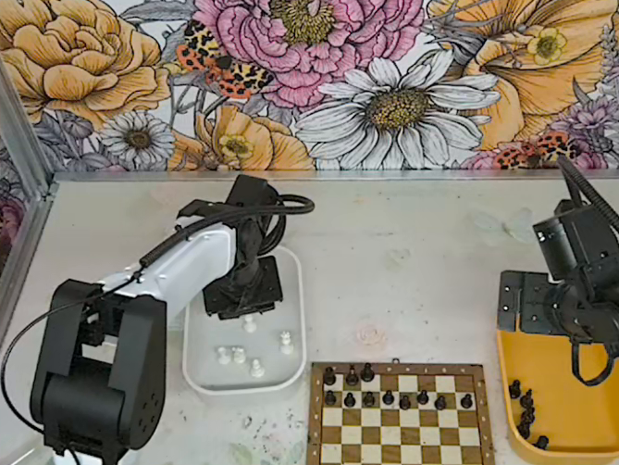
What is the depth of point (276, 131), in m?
1.225
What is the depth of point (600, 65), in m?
1.126
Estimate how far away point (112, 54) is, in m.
1.101
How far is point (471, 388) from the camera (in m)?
0.964
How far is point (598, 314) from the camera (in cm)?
59.8
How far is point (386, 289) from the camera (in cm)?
109.8
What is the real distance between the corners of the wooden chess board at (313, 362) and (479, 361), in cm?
23.2
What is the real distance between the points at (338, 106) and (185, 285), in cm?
60.0
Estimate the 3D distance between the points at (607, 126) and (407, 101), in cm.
35.6
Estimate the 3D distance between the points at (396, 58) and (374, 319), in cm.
41.1
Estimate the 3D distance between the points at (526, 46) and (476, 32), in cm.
8.4
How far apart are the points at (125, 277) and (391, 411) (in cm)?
46.0
